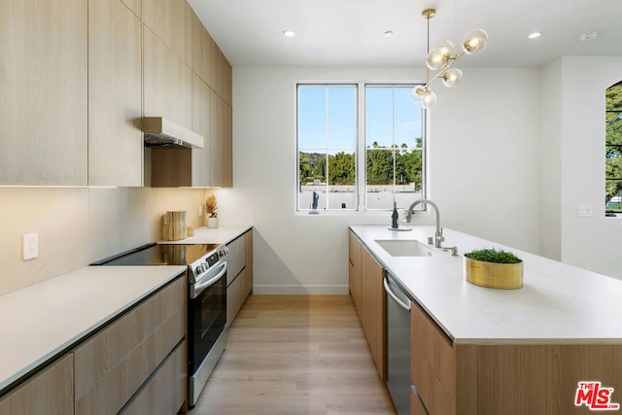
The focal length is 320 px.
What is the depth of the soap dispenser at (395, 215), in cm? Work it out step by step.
Edges: (394, 200), (394, 229)
Actual span ≈ 31.7 cm
Apparent span = 229 - 200 = 29 px
Depth = focal length × actual span / apparent span = 320 × 31.7 / 29 = 349.8 cm
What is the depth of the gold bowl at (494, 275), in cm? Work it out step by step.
Edges: (465, 272), (523, 277)
Actual span ≈ 24.7 cm
Apparent span = √((523 - 465)² + (277 - 272)²) = 58 px
Depth = focal length × actual span / apparent span = 320 × 24.7 / 58 = 136.3 cm
